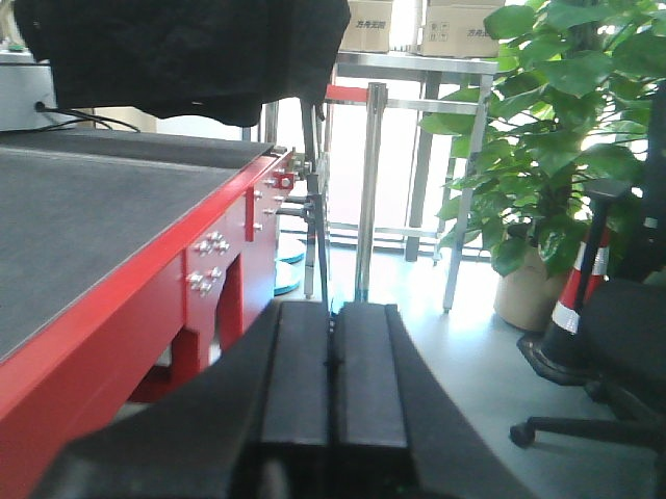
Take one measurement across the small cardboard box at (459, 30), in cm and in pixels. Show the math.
True size ≈ 20.2 cm
Edge pixels: (424, 29), (485, 31)
Size in pixels = √((485 − 424)² + (31 − 29)²) = 61 px
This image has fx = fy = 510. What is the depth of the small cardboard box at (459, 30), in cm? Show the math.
Distance from the camera = focal length × true size / size in pixels = 510 × 20.2 / 61 = 168.9 cm
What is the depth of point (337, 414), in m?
0.078
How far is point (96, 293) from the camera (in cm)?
38.7
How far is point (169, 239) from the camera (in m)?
0.510
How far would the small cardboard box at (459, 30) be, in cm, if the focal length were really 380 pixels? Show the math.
Distance from the camera = focal length × true size / size in pixels = 380 × 20.2 / 61 = 125.8 cm
